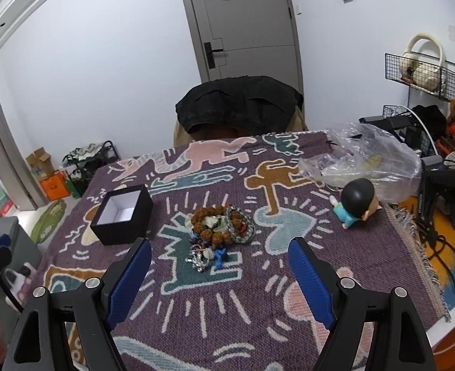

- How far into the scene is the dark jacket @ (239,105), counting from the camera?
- Around 75.9 cm.
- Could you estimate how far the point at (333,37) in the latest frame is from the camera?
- Around 89.3 cm.
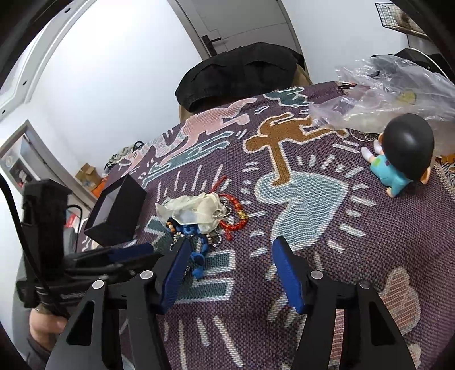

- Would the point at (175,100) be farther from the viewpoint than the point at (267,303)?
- Yes.
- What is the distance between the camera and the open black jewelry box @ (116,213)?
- Around 24.3 cm.
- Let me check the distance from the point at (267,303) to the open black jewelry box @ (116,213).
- Around 25.6 cm.
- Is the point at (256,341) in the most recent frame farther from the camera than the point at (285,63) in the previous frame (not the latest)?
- No.
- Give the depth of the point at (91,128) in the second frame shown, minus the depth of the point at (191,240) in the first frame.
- 121.2 cm.
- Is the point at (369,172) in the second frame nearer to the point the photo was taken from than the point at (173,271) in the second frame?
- No.
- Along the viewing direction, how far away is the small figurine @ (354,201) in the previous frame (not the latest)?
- Around 27.7 cm.
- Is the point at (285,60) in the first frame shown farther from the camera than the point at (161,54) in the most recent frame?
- Yes.
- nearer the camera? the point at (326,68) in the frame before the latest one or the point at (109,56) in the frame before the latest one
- The point at (326,68) in the frame before the latest one.
